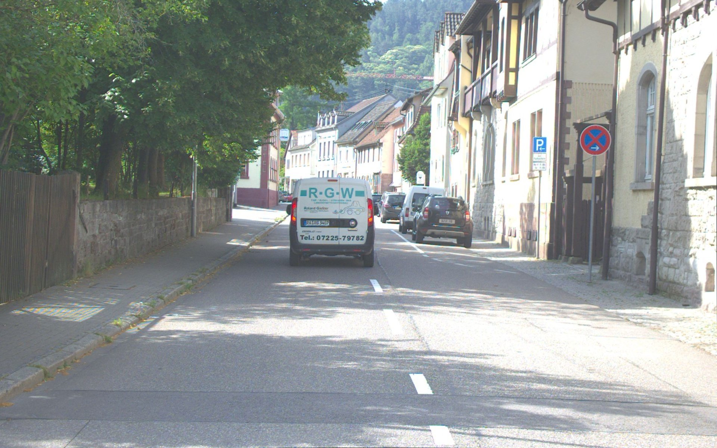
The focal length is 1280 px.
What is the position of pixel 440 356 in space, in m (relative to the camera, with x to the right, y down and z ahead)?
(0.77, 1.25, 11.69)

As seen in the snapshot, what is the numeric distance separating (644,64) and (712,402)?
1517 centimetres

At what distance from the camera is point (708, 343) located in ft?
48.7

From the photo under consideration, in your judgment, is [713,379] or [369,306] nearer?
[713,379]

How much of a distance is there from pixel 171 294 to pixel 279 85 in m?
12.5

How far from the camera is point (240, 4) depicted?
23470mm

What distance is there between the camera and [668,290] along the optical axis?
71.2 ft

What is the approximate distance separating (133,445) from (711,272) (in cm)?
1361

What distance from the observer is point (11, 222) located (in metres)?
14.5

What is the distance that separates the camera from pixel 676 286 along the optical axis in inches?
832

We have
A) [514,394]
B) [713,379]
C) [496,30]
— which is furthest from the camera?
[496,30]

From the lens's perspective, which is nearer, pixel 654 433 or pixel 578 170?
pixel 654 433

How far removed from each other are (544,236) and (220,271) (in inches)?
579

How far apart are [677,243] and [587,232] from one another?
1015 centimetres

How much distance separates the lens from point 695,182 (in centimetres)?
2041

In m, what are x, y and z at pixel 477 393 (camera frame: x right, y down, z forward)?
(0.93, 1.32, 9.80)

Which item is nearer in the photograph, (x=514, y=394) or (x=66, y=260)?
(x=514, y=394)

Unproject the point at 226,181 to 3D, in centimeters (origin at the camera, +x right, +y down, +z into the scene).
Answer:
(-531, -154, 5243)

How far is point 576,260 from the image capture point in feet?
103

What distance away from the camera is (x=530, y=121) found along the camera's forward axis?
4034cm

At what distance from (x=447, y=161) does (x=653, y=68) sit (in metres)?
54.5

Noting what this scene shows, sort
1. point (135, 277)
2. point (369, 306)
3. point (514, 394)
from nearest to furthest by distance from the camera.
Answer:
point (514, 394) < point (369, 306) < point (135, 277)

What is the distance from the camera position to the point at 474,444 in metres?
7.82
